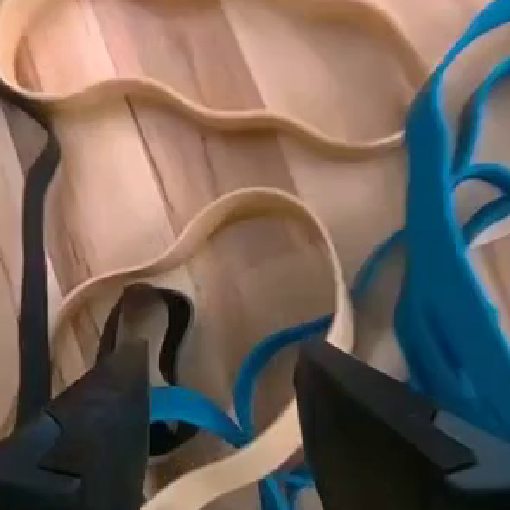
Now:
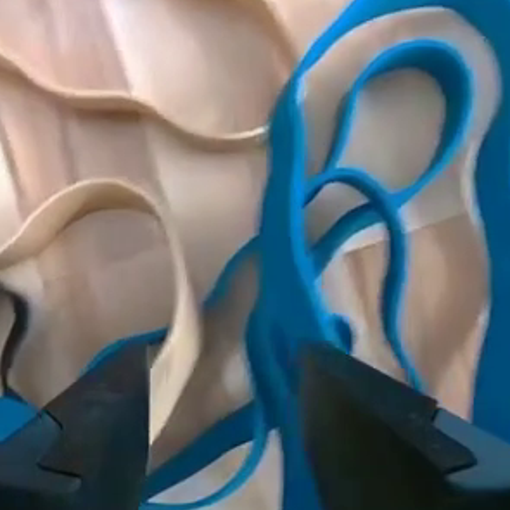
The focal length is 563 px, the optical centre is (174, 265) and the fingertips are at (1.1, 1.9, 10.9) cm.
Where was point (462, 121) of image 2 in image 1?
out of view
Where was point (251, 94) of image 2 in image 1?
[379, 105]
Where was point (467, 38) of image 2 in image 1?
out of view
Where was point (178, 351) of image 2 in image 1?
[336, 340]
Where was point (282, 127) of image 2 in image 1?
[425, 129]
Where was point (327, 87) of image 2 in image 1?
[454, 92]
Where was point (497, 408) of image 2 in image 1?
out of view
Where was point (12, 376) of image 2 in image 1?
[179, 367]
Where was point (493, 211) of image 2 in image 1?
out of view
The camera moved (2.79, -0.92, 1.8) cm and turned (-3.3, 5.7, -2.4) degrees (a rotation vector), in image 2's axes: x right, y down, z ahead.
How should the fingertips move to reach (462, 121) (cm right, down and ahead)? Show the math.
In image 1: out of view, so can't triangulate
Depth by eye ~ 15.1 cm
Right of the camera = (x - centre x) * depth / focal length = (462 - 174) * 15.1 / 563 = 7.7 cm
Down from the camera = (y - centre y) * depth / focal length = (121 - 265) * 15.1 / 563 = -3.9 cm
Offset = (right, down, depth) - fingertips = (7.7, -3.9, 15.1) - (1.1, 1.9, 10.9) = (6.6, -5.8, 4.2) cm
If I closed now, would that point be between the fingertips? no
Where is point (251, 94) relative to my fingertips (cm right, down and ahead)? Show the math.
In image 1: (379, 105)
Lens distortion: small
Corrected for the turn = (379, 105) rotated by (3.3, -5.7, 2.4) degrees = (328, 82)
Disparity in x = 328 - 251 = 77 px
Pixels from centre = 328 - 174 = 154 px
Depth = (focal length * move right - pixels from centre * move ahead) / disparity = (563 * 2.79 - 154 * 1.8) / 77 = (1570.77 - 277.2) / 77 = 1293.57 / 77 = 16.8 cm
Right of the camera = (x - centre x) * depth / focal length = (251 - 174) * 16.8 / 563 = 2.3 cm
Down from the camera = (y - centre y) * depth / focal length = (94 - 265) * 16.8 / 563 = -5.1 cm
Offset = (right, down, depth) - fingertips = (2.3, -5.1, 16.8) - (1.1, 1.9, 10.9) = (1.2, -7.0, 5.9) cm
If I closed now, would that point be between the fingertips? no
